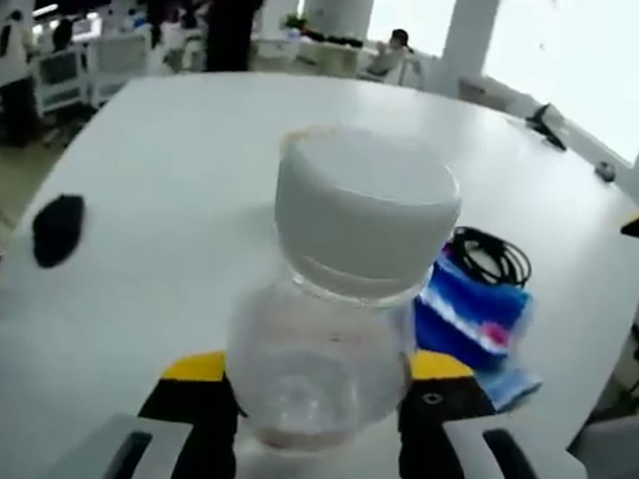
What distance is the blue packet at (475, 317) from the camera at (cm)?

21.8 cm.

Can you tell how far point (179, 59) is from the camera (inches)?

About 100.5 in.

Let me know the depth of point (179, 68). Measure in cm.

263.4 cm from the camera.

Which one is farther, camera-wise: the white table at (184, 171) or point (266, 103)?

Point (266, 103) lies farther out.

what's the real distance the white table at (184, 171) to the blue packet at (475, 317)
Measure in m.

Close to 0.371 m.

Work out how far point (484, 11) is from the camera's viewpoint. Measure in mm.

1960 mm.

